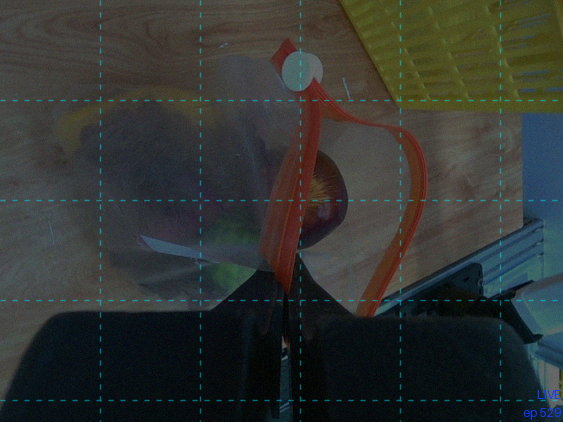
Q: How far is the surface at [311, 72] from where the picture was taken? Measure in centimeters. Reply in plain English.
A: Close to 13.3 centimetres.
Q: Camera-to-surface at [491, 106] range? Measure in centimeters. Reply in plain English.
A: About 33.4 centimetres.
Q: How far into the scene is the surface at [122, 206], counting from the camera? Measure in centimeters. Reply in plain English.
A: It's about 30.2 centimetres away.
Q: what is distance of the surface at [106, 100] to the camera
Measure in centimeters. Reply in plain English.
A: About 29.7 centimetres.
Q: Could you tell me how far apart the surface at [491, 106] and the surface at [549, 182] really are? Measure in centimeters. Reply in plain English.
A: Close to 44.6 centimetres.
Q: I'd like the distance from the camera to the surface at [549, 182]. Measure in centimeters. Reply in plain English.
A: Approximately 65.6 centimetres.
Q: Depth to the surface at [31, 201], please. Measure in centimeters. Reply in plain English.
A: 28.4 centimetres.
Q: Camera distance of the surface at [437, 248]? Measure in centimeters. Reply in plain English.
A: Its depth is about 54.0 centimetres.
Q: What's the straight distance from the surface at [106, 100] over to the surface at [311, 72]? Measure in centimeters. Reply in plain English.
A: Approximately 23.9 centimetres.
